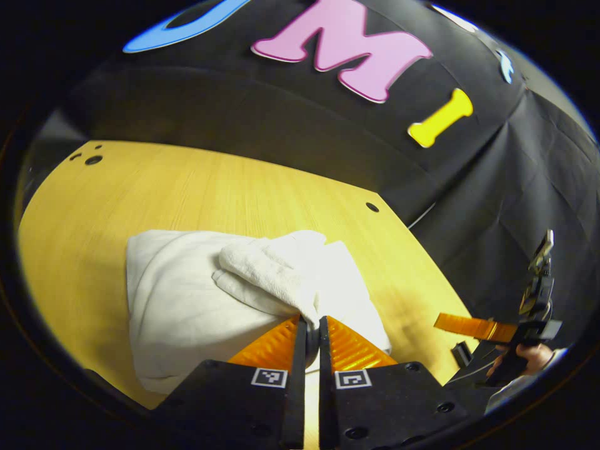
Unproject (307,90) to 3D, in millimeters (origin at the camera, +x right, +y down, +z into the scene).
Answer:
(9, -322, 334)

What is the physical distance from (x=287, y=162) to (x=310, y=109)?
18.9 centimetres

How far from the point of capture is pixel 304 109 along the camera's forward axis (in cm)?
38.0

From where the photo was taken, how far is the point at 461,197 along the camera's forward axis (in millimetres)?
653

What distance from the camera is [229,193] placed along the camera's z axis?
1.210ft

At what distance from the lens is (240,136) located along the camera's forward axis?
0.43m

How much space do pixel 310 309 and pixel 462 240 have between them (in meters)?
0.89

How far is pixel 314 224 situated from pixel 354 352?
1.153 feet

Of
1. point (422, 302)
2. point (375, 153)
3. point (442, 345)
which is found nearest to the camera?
point (442, 345)

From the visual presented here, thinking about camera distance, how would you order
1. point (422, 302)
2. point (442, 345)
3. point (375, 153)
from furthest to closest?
1. point (375, 153)
2. point (422, 302)
3. point (442, 345)

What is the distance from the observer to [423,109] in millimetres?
374

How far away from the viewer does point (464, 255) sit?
67.9 cm

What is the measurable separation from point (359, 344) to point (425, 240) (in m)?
0.86

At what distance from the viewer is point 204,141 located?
1.339ft

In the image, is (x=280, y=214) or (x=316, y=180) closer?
(x=280, y=214)

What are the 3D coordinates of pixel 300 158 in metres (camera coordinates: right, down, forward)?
(-0.001, -0.207, 0.520)

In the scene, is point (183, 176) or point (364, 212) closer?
point (183, 176)

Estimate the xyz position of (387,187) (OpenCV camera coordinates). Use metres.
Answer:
(0.323, -0.159, 0.679)

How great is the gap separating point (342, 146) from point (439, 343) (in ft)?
1.98

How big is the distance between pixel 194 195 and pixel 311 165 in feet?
1.12

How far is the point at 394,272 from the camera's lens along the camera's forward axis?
0.42 metres

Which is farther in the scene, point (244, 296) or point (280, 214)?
point (280, 214)

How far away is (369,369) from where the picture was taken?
0.190 ft
